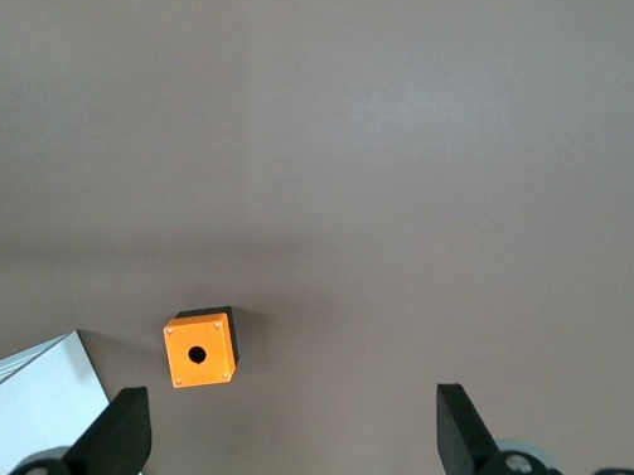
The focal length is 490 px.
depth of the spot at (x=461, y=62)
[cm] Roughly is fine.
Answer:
59 cm or so.
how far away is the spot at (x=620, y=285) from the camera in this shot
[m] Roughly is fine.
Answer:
It's about 0.64 m away.
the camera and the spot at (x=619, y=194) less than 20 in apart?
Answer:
No
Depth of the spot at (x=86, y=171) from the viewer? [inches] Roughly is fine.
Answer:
That's 25 in.
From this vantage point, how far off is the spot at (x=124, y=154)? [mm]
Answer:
Maybe 623 mm.
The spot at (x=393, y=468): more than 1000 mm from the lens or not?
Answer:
No
